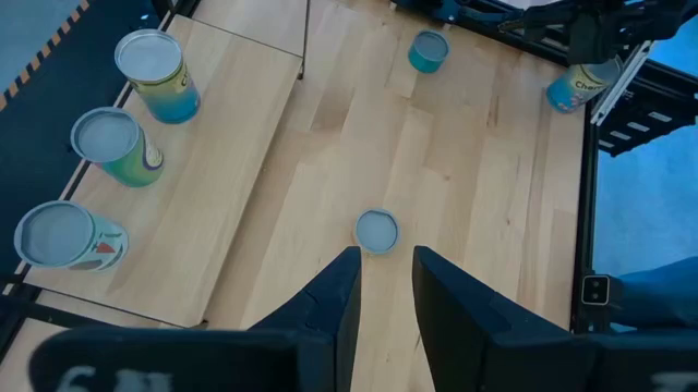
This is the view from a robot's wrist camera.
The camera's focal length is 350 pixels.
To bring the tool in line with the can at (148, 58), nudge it left.
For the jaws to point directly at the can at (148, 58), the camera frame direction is up.
